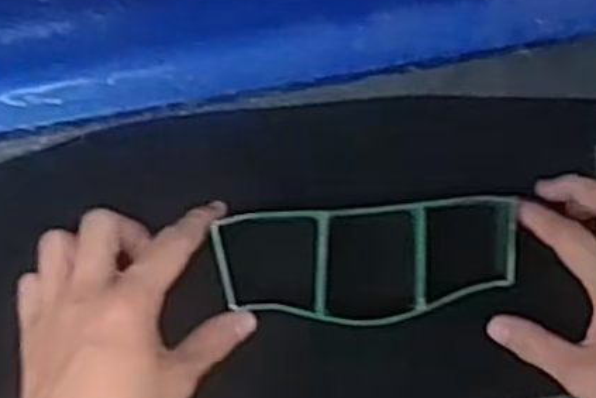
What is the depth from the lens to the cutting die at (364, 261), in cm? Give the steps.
Opposite edges: (219, 276), (518, 254)
Real span across the view ≈ 16.7 cm
Apparent span = √((518 − 219)² + (276 − 254)²) = 300 px
Focal length ≈ 940 px
Distance from the camera = focal length × real span ÷ apparent span = 940 × 16.7 ÷ 300 = 52.3 cm
